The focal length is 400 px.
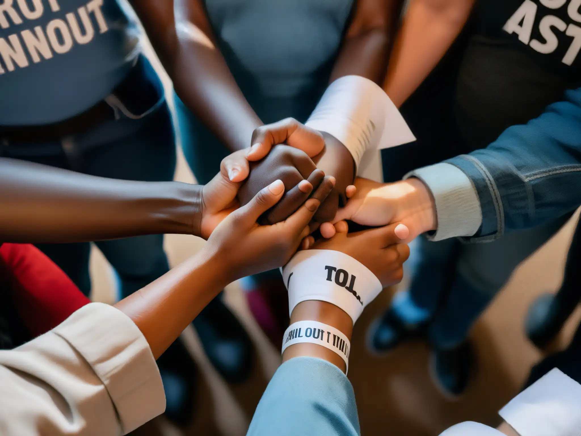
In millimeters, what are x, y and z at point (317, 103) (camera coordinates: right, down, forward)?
(58, -243, 853)

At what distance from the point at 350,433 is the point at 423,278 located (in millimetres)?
684

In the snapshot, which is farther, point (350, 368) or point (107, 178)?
point (350, 368)

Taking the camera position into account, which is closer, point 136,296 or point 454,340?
point 136,296

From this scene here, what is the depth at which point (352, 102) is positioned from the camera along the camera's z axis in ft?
2.28

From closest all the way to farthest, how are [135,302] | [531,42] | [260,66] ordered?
[135,302] → [531,42] → [260,66]

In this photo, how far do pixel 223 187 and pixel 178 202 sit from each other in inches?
3.4

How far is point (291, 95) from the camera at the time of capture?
0.82 meters

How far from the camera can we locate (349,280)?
61cm

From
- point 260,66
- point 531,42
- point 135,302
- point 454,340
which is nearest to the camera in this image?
point 135,302

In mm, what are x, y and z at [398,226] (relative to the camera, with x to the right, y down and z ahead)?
(178, 13, 662)

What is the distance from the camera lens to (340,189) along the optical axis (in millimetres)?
658

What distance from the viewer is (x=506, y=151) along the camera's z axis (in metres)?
0.64

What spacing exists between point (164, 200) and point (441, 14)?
1.87ft

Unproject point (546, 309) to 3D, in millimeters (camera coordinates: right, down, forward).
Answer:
(713, 255, 1118)

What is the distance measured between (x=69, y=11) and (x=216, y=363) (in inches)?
32.4

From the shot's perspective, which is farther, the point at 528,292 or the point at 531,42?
the point at 528,292

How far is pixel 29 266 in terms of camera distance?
2.16 feet

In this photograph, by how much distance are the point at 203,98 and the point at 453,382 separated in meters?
0.88

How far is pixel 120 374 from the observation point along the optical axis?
1.42 feet

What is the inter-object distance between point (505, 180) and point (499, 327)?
0.64 meters

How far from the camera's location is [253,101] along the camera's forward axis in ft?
2.79

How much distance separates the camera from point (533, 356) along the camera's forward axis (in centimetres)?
105
